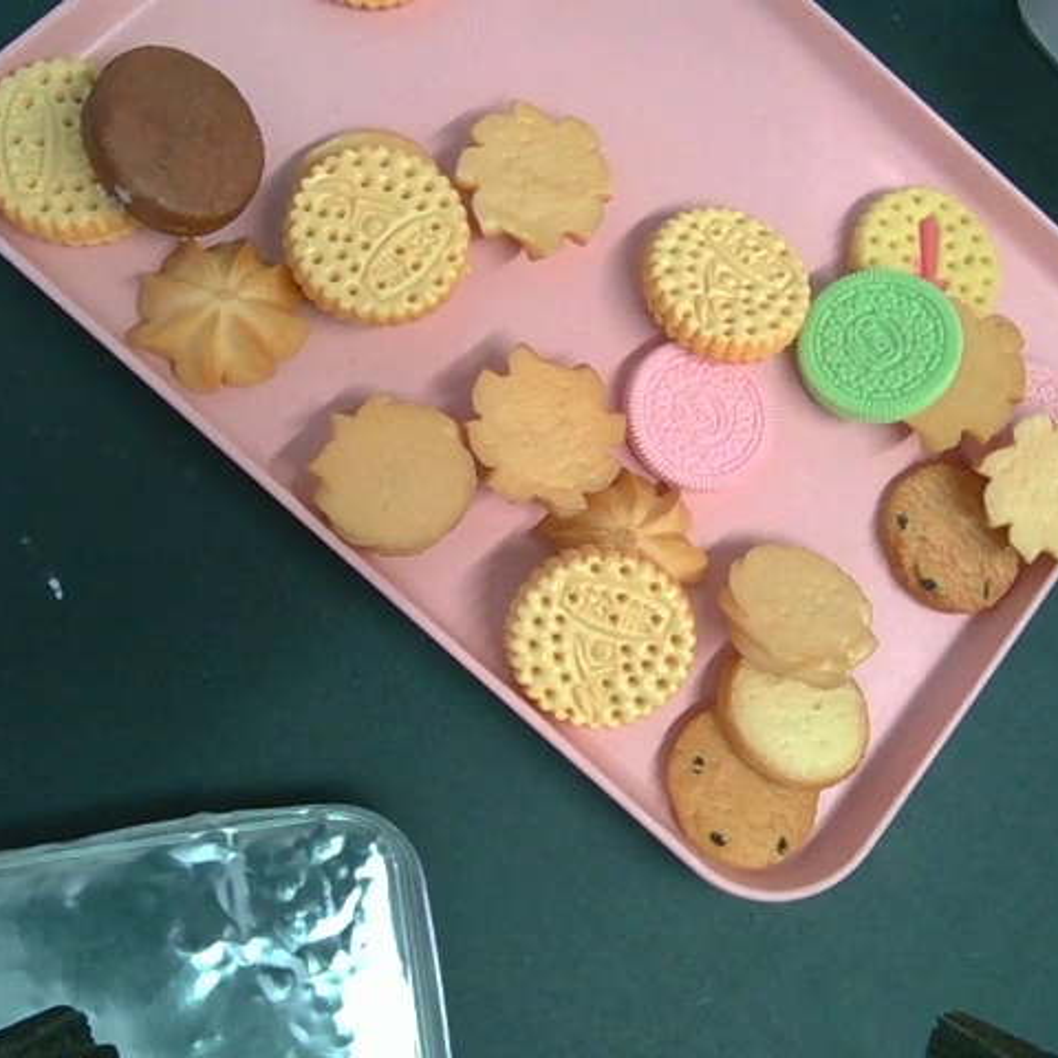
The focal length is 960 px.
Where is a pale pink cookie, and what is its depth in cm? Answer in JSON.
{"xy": [699, 413], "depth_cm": 26.4}
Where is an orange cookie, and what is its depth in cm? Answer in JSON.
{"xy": [746, 816], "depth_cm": 24.7}
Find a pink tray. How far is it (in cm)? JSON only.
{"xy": [752, 115], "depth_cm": 29.0}
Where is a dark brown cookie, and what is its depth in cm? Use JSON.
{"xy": [168, 122], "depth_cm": 23.2}
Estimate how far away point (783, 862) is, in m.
0.252
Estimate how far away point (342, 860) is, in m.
0.235
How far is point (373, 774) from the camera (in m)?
0.244
